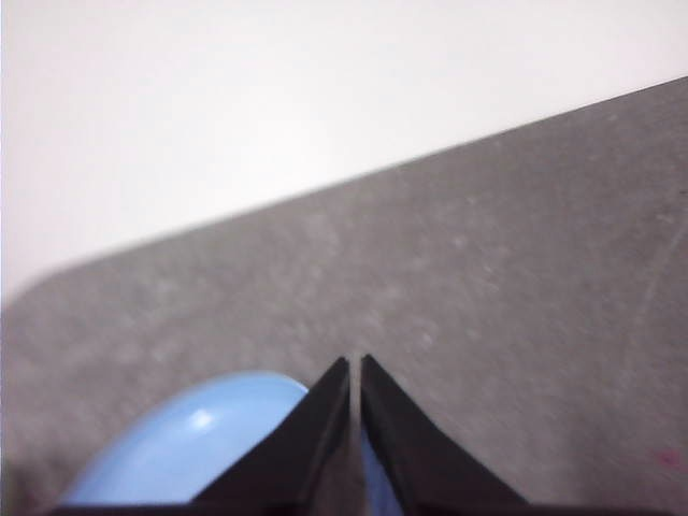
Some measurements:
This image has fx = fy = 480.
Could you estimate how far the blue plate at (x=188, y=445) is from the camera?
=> 35.5 cm
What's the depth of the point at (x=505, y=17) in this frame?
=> 58.8 cm
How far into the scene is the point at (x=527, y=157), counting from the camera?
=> 56.9 cm
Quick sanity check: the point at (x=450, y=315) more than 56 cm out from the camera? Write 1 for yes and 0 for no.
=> 0
